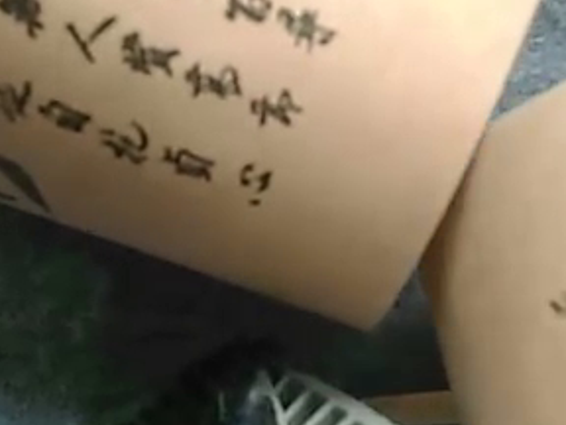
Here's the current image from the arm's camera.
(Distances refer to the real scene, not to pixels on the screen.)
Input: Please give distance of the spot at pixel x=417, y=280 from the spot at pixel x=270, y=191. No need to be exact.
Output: 6 centimeters
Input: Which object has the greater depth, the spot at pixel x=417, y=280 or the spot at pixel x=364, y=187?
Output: the spot at pixel x=417, y=280
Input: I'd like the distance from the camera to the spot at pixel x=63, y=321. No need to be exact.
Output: 14 centimeters
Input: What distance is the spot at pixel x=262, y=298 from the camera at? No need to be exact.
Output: 14 centimeters
